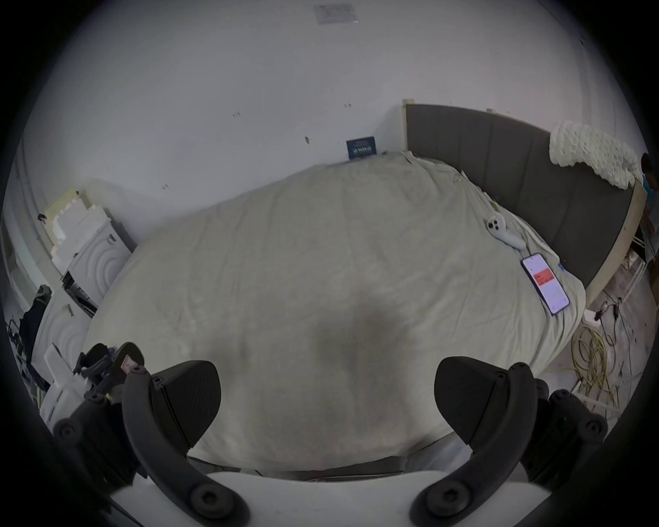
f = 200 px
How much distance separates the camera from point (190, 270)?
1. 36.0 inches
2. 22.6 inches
2
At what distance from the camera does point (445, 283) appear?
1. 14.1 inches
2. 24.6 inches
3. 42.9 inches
1
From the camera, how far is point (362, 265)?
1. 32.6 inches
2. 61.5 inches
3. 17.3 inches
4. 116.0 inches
3
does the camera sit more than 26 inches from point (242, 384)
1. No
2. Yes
1
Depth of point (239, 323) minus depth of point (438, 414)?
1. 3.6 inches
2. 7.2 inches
2
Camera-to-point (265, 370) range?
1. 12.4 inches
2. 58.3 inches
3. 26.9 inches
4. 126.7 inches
1
